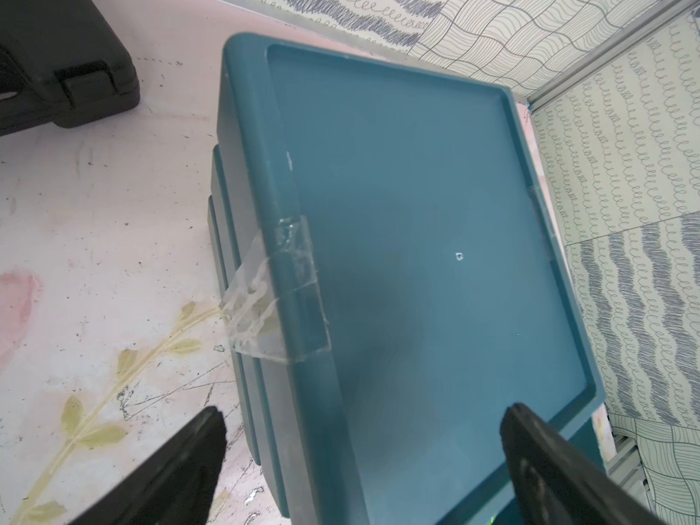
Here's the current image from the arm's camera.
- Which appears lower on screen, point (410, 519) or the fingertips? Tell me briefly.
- Point (410, 519) is lower in the photo.
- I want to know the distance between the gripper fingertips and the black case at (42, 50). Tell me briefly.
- 323 mm, roughly.
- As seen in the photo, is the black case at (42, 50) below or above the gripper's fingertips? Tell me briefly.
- In the photo, the black case at (42, 50) is above the gripper's fingertips.
